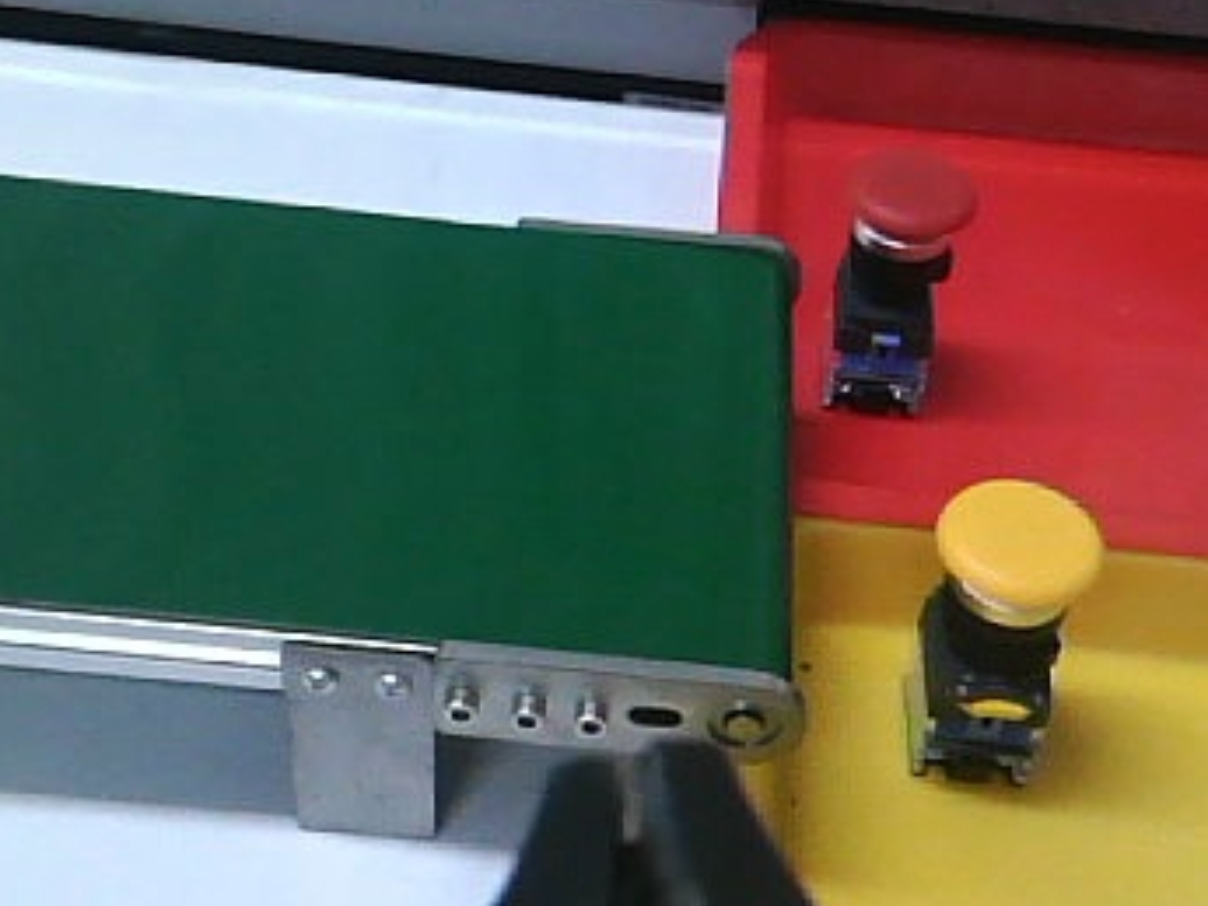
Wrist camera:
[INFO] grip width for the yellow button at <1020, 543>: 35 millimeters.
